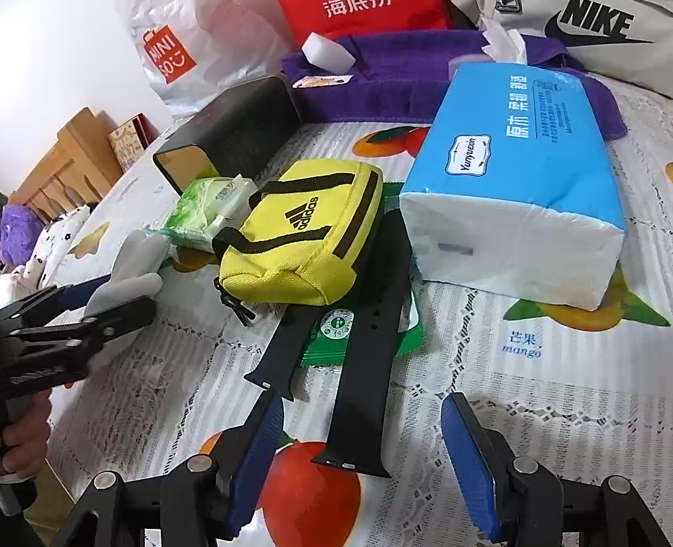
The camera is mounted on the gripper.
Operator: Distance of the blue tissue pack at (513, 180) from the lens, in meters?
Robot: about 0.106 meters
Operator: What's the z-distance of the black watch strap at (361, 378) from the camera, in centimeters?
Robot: about 13.1 centimeters
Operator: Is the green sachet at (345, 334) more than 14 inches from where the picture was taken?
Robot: no
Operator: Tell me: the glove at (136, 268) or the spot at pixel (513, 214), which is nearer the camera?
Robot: the spot at pixel (513, 214)
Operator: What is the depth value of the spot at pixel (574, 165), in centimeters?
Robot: about 10.1 centimeters
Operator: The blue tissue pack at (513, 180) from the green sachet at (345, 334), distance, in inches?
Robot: about 3.7 inches
